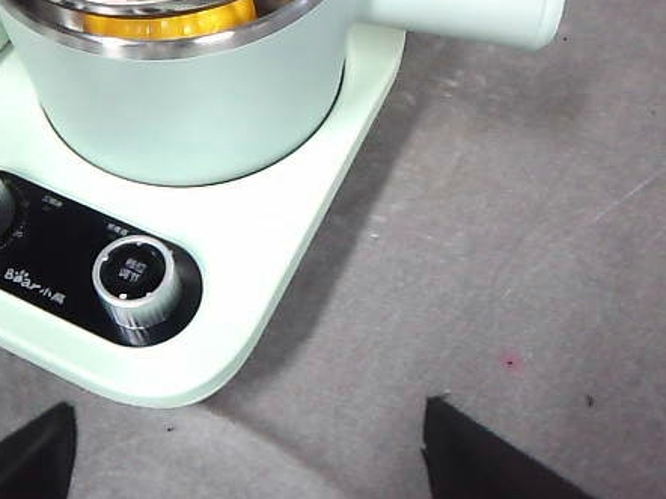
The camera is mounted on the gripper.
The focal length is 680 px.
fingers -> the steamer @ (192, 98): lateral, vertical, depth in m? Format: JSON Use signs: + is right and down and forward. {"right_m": -0.022, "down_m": -0.036, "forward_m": 0.159}
